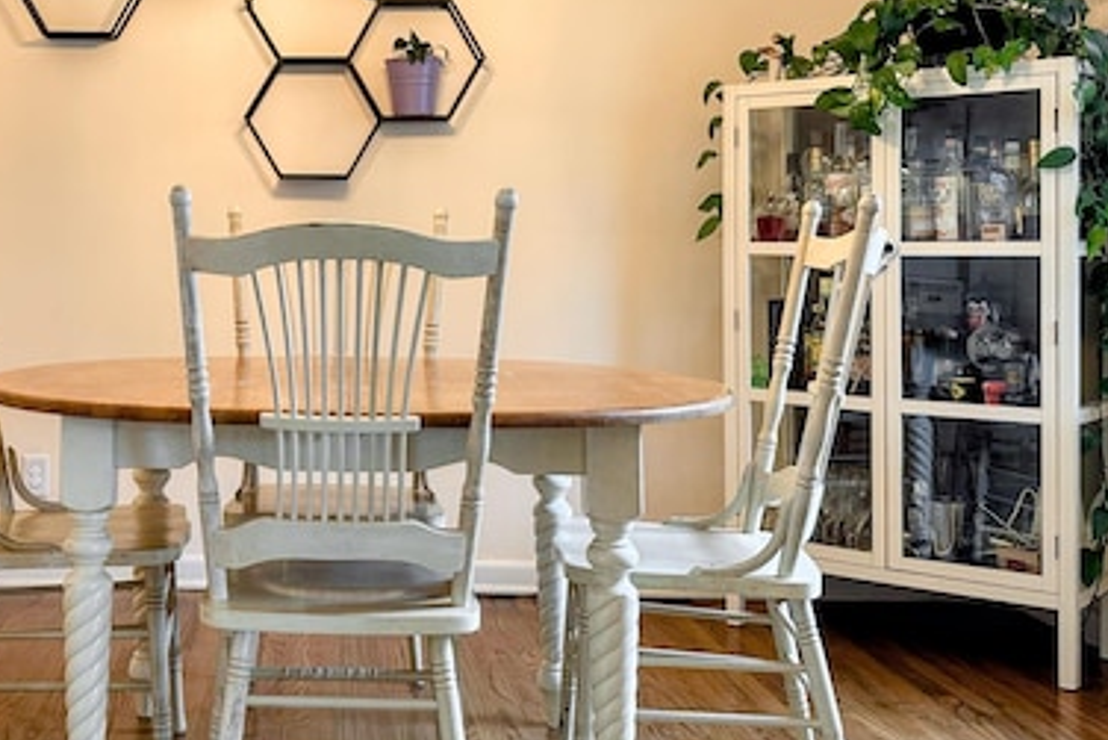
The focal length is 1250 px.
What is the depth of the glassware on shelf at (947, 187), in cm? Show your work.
Endpoints: (949, 135), (949, 240)
Actual size ≈ 25.2 cm
Size in pixels = 240 − 135 = 105 px
Depth = focal length × actual size / size in pixels = 1250 × 25.2 / 105 = 300.0 cm
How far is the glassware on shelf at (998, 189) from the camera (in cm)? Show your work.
Endpoints: (994, 137), (996, 241)
Actual size ≈ 24.5 cm
Size in pixels = √((996 − 994)² + (241 − 137)²) = 104 px
Depth = focal length × actual size / size in pixels = 1250 × 24.5 / 104 = 294.5 cm
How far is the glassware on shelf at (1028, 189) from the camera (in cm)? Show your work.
Endpoints: (1027, 139), (1028, 239)
Actual size ≈ 23.0 cm
Size in pixels = √((1028 − 1027)² + (239 − 139)²) = 100 px
Depth = focal length × actual size / size in pixels = 1250 × 23.0 / 100 = 287.5 cm
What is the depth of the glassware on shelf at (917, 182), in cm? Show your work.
Endpoints: (915, 124), (918, 241)
Actual size ≈ 28.1 cm
Size in pixels = √((918 − 915)² + (241 − 124)²) = 117 px
Depth = focal length × actual size / size in pixels = 1250 × 28.1 / 117 = 300.2 cm
